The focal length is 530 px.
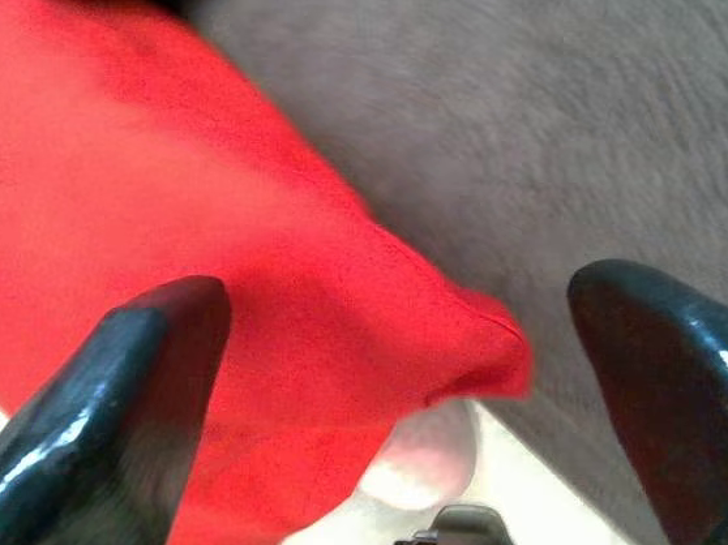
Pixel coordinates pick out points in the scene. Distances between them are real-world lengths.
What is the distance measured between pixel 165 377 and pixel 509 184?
0.10 meters

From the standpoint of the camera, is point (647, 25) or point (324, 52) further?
point (324, 52)

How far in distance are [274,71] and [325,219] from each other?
69 millimetres

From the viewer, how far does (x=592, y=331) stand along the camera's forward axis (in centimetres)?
9.3

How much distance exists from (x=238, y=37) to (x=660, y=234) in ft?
0.42

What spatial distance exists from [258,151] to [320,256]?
1.31 inches

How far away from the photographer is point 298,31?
15.0cm

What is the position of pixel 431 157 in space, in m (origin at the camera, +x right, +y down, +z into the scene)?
(0.018, -0.030, 0.140)

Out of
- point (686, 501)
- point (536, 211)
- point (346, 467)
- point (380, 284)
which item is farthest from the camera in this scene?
point (346, 467)

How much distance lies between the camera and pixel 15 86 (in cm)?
13.5

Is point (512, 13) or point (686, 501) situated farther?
point (512, 13)

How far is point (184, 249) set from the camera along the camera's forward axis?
0.369 ft

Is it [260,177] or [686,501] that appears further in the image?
[260,177]

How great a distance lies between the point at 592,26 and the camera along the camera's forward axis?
0.12 m

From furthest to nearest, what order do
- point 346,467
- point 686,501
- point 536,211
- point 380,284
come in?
point 346,467, point 536,211, point 380,284, point 686,501

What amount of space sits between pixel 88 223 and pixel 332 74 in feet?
0.25

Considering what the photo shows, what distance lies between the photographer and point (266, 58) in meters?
0.16

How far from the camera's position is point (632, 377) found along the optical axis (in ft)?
0.27

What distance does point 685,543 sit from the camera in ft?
0.23

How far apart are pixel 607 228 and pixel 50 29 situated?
153 millimetres

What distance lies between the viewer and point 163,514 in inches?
2.81

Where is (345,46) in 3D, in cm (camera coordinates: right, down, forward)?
(-0.5, -6.2, 14.5)

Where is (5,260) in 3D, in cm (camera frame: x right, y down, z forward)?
(-9.2, -0.3, 13.4)
